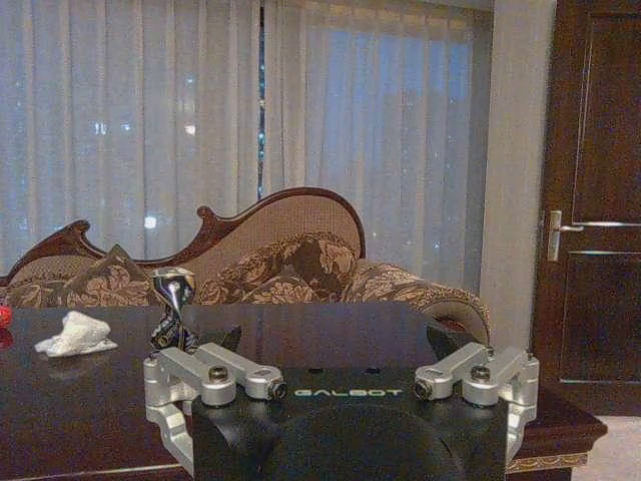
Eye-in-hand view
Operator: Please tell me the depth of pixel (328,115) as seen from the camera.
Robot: 2.632 metres.
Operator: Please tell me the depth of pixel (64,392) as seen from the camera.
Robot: 0.378 metres.
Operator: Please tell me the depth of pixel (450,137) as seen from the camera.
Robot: 2.817 metres.
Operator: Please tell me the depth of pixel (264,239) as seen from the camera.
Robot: 1.894 metres.
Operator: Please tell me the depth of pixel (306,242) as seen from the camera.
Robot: 1.763 metres.
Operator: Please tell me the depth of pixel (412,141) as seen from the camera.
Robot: 2.765 metres.
